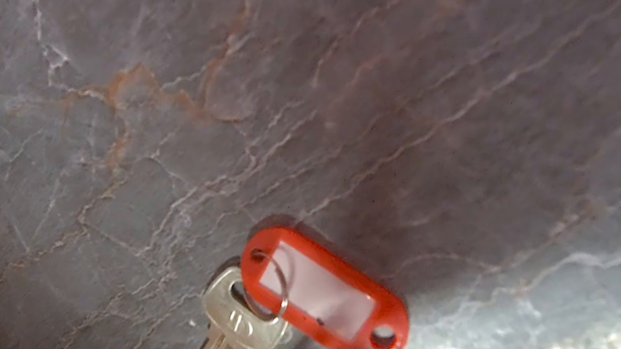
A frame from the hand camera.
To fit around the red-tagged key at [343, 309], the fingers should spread 22 mm.
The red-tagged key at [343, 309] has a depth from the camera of 121 mm.
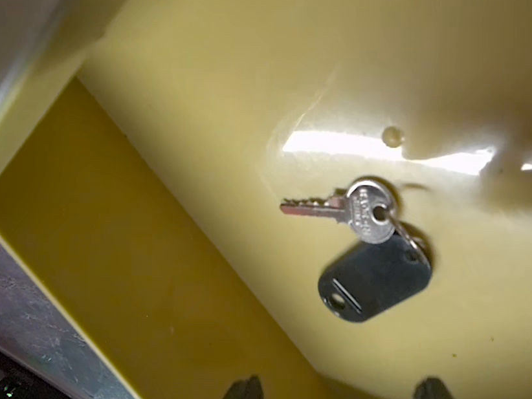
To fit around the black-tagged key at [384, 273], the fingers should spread 23 mm.
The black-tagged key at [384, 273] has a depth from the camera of 140 mm.
